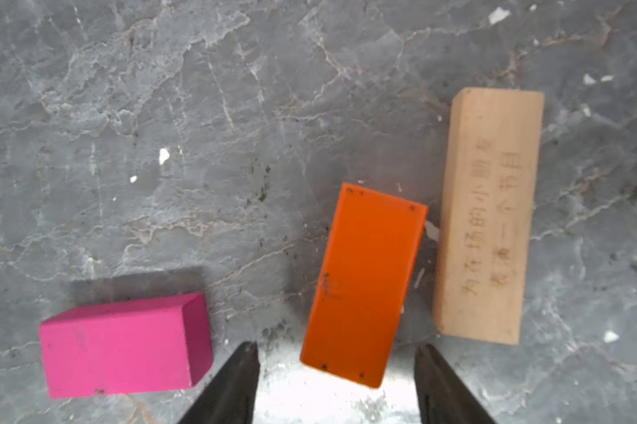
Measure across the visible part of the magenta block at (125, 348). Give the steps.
Real size ~ 6.2 cm
Edges: (42, 358), (210, 338)
Size in pixels = sqrt((210 - 42)**2 + (358 - 338)**2) = 169 px
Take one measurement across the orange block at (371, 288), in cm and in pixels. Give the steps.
Real size ~ 2.7 cm
Edges: (319, 275), (405, 297)
Size in pixels = sqrt((405 - 319)**2 + (297 - 275)**2) = 89 px
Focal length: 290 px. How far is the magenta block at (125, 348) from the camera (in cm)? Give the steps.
Distance from the camera = focal length * real size / size in pixels = 290 * 6.2 / 169 = 10.6 cm
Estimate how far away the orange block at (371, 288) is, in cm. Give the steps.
Distance from the camera = focal length * real size / size in pixels = 290 * 2.7 / 89 = 8.8 cm
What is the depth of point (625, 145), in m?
0.10
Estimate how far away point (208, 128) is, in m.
0.12
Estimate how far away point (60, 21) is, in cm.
12.3
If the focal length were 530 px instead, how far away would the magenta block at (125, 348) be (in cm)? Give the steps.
Distance from the camera = focal length * real size / size in pixels = 530 * 6.2 / 169 = 19.4 cm
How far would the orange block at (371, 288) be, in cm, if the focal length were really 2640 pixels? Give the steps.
Distance from the camera = focal length * real size / size in pixels = 2640 * 2.7 / 89 = 80.1 cm
